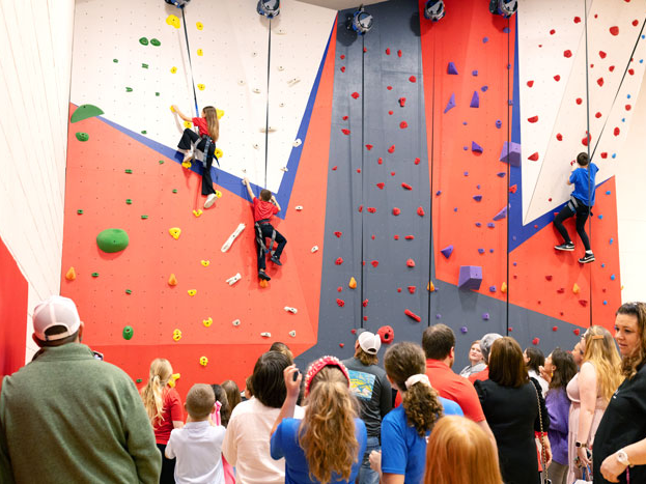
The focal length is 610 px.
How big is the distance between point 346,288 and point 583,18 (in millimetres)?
4919

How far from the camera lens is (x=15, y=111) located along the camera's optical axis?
2.06 m

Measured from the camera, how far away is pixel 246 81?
23.3 feet

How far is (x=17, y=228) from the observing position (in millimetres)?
2240

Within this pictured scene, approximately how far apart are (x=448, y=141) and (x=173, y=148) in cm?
352

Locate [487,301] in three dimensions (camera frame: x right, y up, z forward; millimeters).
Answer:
(2099, -753, 7766)

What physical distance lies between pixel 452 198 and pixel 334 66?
2244 millimetres

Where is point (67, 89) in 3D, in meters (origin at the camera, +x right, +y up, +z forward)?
(-2.47, 1.48, 5.82)

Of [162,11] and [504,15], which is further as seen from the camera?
[504,15]

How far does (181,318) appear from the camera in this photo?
6325mm

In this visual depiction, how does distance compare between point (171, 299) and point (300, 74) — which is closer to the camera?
point (171, 299)

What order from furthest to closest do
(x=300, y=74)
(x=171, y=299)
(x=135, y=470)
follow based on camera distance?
(x=300, y=74), (x=171, y=299), (x=135, y=470)

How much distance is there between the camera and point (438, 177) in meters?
7.78

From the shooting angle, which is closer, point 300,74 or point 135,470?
point 135,470

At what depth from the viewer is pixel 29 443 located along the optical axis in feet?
5.42

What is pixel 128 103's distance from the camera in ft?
21.0

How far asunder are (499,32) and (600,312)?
3.98m

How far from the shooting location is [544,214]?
812 centimetres

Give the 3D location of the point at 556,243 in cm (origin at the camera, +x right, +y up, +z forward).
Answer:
(309, -1, 809)

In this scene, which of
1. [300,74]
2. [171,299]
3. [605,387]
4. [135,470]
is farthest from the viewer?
[300,74]

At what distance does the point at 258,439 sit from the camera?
8.33ft

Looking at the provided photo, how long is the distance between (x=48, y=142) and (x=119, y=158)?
8.99 feet

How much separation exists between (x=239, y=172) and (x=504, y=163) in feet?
11.6
